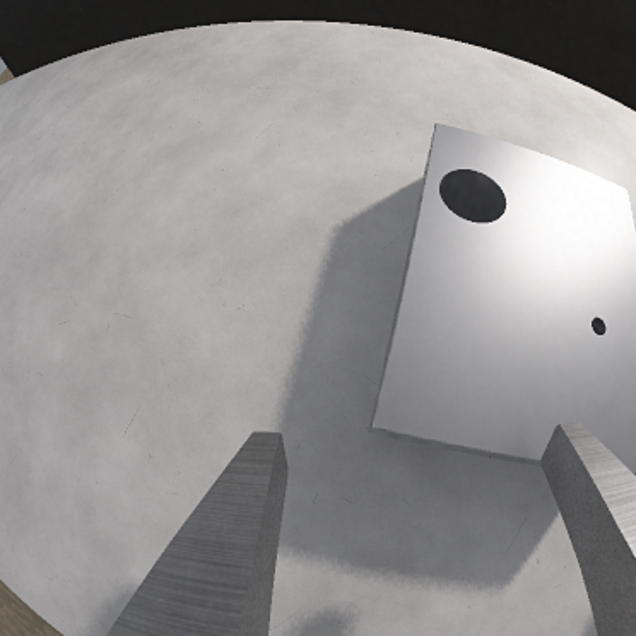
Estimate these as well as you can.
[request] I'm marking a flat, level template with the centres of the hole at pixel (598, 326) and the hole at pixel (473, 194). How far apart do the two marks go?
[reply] 7.8 centimeters
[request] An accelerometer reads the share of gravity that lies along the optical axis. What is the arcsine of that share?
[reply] 69 degrees
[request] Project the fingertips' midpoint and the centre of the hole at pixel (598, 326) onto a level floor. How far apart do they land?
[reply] 9.3 centimeters
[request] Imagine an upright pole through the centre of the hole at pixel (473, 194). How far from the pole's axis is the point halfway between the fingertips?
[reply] 10.9 centimeters
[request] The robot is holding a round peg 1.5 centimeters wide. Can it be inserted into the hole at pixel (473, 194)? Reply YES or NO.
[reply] YES
